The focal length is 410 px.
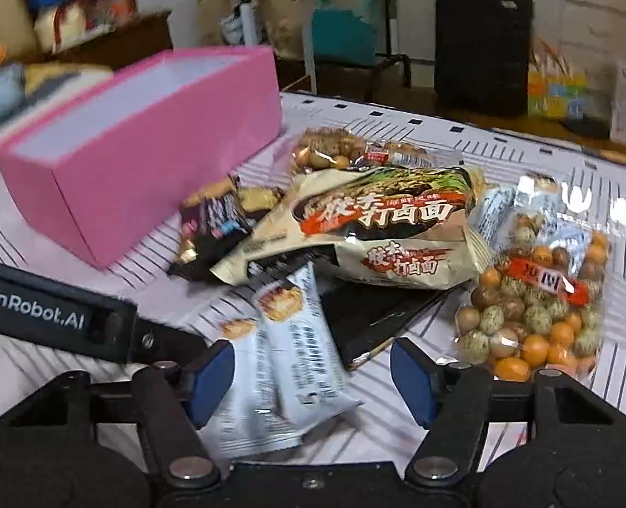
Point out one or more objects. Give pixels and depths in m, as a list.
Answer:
- beige noodle bag (374, 225): 0.229 m
- black suitcase (482, 41): 1.260 m
- dark packet (213, 225): 0.294 m

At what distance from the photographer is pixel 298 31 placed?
4.804 feet

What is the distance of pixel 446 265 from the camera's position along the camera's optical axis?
222 mm

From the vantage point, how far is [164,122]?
1.073 feet

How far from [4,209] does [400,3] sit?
1597mm

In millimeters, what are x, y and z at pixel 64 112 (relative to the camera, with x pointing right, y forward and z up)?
(-298, 412, 170)

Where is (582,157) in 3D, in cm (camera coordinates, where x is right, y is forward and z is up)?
(29.8, 38.0, 10.7)

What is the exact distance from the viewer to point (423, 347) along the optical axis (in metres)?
0.232

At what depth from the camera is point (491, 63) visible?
130.1 centimetres

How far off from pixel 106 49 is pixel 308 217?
4.207 feet

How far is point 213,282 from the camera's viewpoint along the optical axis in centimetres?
29.4

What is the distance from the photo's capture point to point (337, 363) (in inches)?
7.72

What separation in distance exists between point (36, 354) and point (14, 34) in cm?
135.7

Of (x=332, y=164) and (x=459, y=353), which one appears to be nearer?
(x=459, y=353)

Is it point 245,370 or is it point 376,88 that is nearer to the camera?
point 245,370

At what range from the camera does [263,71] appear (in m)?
0.417

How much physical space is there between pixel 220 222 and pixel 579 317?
246mm

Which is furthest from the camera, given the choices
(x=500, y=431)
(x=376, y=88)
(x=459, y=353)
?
(x=376, y=88)
